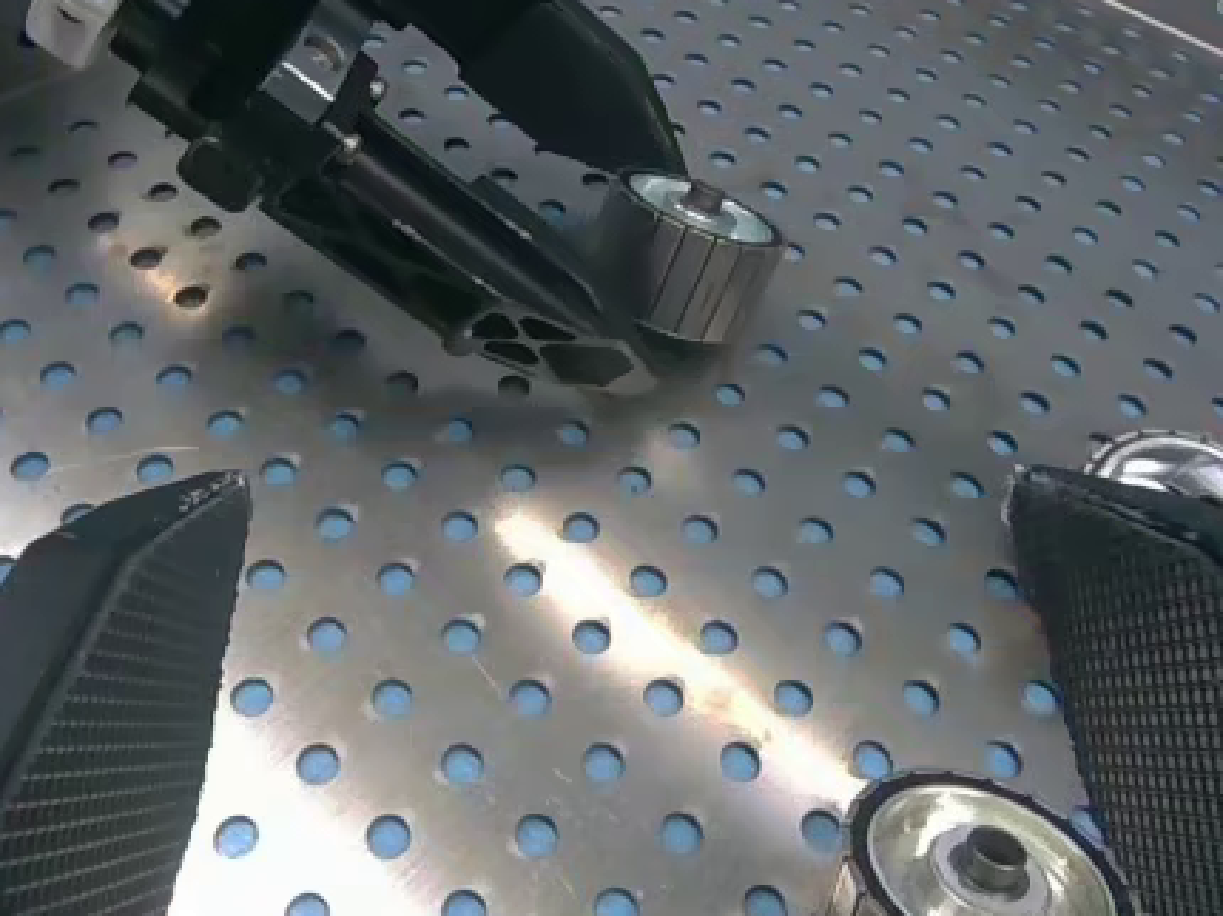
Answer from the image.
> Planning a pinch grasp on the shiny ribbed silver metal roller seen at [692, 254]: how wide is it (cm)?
3.7 cm
